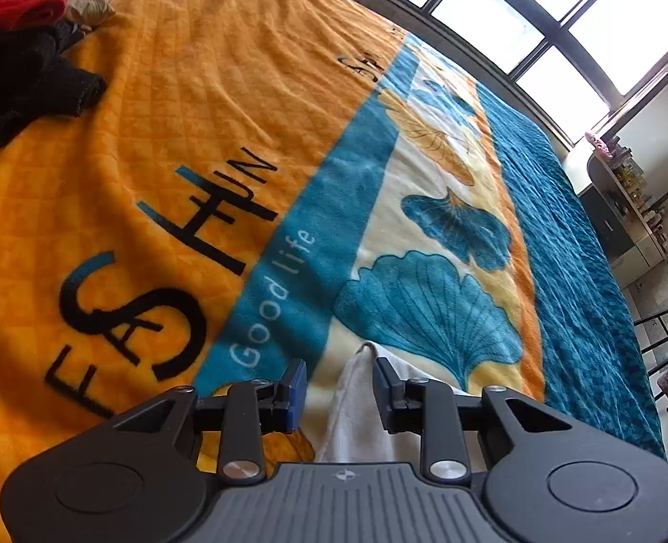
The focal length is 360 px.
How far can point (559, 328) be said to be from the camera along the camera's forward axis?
394 millimetres

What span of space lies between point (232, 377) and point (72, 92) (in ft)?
0.853

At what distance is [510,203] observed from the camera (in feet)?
1.838

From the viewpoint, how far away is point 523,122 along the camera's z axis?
1172mm

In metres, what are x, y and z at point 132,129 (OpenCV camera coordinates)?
(-0.164, -0.116, 0.236)

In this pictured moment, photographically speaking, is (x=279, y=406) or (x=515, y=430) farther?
(x=279, y=406)

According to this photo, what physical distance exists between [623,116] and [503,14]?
37.44 inches

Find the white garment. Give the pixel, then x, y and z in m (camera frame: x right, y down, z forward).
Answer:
(353, 414), at (0.010, 0.076, 0.178)

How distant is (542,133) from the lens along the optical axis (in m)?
1.193

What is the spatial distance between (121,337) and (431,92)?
0.814 m

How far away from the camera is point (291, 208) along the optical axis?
27.6 cm

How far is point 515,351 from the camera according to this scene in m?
0.320

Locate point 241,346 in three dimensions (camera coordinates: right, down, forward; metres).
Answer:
(-0.054, 0.043, 0.198)

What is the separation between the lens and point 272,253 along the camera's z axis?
24.4cm

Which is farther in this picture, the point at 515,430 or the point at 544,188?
the point at 544,188

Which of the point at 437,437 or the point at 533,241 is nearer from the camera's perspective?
the point at 437,437

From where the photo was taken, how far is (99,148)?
0.202 meters

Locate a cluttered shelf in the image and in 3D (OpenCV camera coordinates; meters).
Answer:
(629,195), at (1.916, -0.519, 1.669)

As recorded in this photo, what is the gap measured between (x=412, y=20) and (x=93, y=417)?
2091 mm
